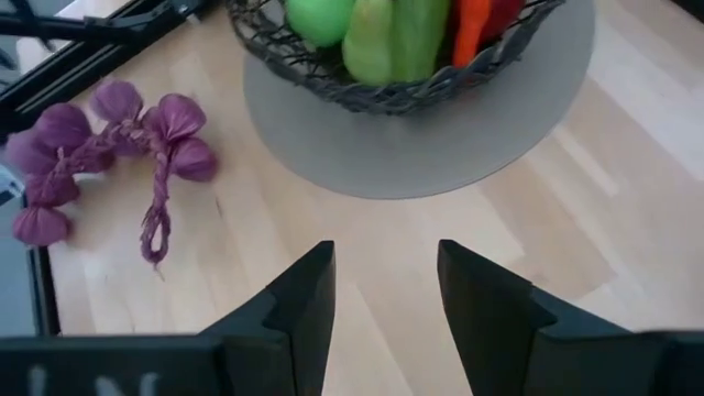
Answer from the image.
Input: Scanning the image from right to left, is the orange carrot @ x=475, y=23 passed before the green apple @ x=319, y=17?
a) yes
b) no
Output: a)
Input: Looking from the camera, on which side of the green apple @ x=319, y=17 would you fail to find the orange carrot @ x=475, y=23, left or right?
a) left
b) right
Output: a)
